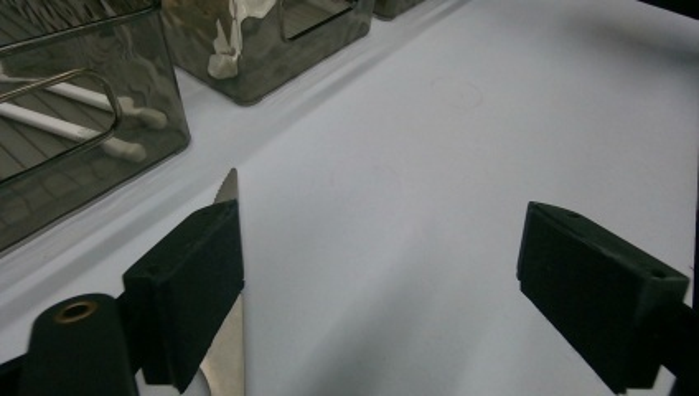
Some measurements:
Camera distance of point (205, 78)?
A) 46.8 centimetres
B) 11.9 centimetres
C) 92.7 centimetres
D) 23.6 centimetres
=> D)
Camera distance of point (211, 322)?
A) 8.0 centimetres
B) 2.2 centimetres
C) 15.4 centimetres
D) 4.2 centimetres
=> A)
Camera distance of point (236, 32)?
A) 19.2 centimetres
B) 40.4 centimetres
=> A)
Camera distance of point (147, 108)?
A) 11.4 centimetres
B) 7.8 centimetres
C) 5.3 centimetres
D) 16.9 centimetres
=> D)
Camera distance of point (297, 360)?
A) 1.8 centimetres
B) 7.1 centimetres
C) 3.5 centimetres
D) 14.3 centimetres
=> D)
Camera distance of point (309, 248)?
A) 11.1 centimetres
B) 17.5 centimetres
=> B)
